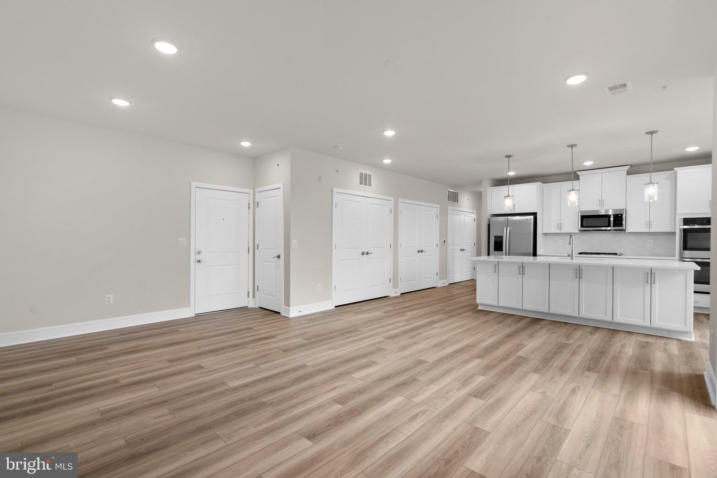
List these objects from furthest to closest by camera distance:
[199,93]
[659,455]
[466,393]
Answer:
[199,93] > [466,393] > [659,455]

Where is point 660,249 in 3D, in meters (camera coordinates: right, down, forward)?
(6.18, 0.22, 6.51)

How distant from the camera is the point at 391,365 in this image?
3.25 m

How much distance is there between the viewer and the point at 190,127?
4473 mm

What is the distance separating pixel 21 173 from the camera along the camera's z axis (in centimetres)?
394

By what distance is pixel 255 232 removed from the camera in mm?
6125

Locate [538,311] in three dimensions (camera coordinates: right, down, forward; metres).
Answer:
(2.92, 1.17, 5.16)

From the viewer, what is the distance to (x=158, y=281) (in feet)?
16.3

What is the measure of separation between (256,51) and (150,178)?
10.9ft

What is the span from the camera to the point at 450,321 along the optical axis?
4973mm

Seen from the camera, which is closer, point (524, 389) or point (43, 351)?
point (524, 389)

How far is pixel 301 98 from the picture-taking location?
3.53 metres

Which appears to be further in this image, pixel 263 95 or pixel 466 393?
pixel 263 95

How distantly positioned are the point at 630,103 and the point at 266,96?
13.4 ft

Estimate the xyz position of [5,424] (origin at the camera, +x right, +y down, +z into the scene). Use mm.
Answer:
(-2449, 1283, 2205)

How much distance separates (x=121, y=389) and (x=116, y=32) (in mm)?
2888

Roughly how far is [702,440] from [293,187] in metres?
5.18

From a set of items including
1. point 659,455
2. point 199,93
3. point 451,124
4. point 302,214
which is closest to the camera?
point 659,455

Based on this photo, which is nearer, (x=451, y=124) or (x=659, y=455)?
(x=659, y=455)

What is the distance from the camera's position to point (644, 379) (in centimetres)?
295

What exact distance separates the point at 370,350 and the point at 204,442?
202cm

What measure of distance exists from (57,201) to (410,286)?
657 cm

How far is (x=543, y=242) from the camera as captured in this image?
7.70 m
